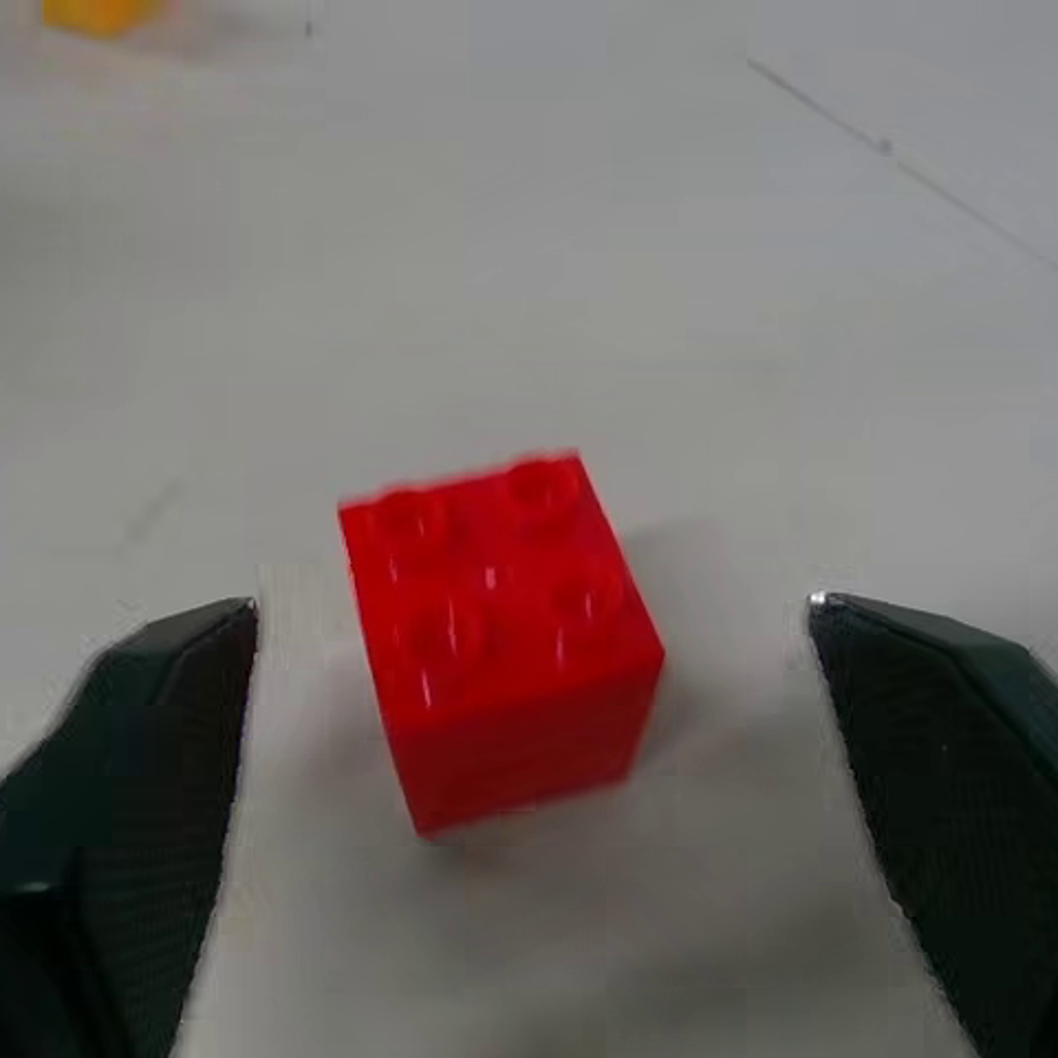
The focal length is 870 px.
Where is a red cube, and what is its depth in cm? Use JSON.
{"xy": [516, 651], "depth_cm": 9.9}
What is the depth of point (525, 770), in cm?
11.0
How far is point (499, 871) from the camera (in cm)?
11.5
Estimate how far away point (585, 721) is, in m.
0.105
